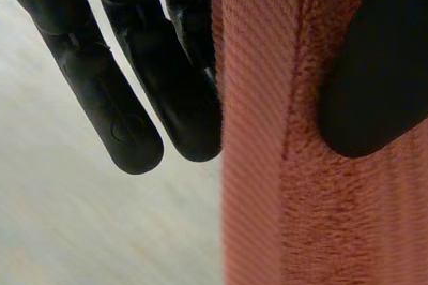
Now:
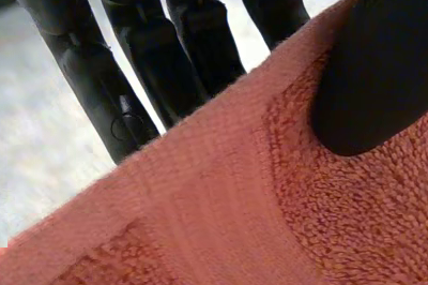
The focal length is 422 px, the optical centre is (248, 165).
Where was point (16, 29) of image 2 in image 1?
out of view
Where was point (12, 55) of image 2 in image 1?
out of view
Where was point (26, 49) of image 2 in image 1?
out of view
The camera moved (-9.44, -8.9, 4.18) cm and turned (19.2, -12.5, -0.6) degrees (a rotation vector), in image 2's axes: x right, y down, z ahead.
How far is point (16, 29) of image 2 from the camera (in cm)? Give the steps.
Same point in image 1: out of view, so can't triangulate
Estimated depth ≈ 111.4 cm
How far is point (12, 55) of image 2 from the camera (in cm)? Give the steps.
Same point in image 1: out of view, so can't triangulate
Estimated depth ≈ 103.0 cm
